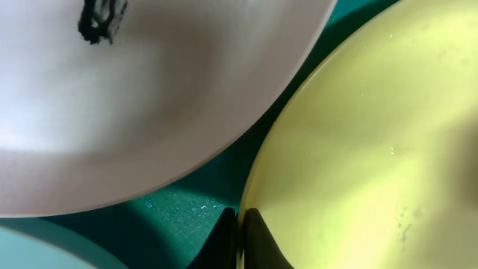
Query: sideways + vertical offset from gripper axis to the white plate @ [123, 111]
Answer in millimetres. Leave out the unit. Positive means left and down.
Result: 39, -43
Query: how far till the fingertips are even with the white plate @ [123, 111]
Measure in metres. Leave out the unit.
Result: 0.006
